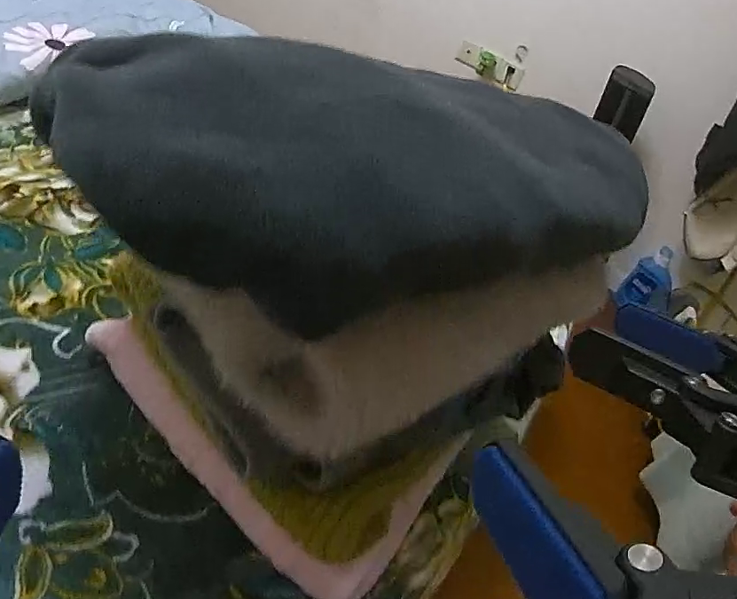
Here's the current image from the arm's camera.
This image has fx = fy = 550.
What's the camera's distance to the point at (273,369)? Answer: 205 mm
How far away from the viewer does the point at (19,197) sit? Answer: 453 mm
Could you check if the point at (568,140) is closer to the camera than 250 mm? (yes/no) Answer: no
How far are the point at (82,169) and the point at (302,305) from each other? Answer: 67 mm
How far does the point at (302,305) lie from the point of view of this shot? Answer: 139 mm
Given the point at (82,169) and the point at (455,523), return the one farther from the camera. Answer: the point at (455,523)
